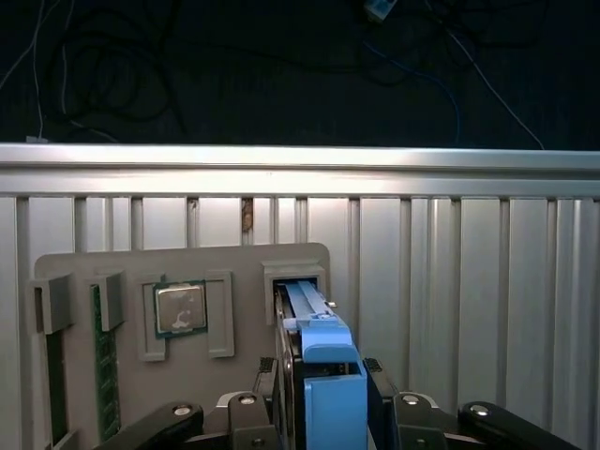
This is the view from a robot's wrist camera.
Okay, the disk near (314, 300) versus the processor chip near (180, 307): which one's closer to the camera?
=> the disk
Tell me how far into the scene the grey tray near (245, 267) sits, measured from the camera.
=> approximately 266 millimetres
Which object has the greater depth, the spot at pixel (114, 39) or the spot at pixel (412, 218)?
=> the spot at pixel (114, 39)
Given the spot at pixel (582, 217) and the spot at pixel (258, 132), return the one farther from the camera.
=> the spot at pixel (258, 132)
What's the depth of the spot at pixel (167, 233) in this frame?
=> approximately 269 millimetres
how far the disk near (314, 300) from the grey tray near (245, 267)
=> approximately 96 millimetres
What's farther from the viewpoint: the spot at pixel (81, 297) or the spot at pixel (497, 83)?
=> the spot at pixel (497, 83)
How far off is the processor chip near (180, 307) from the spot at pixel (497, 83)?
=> approximately 1227 millimetres
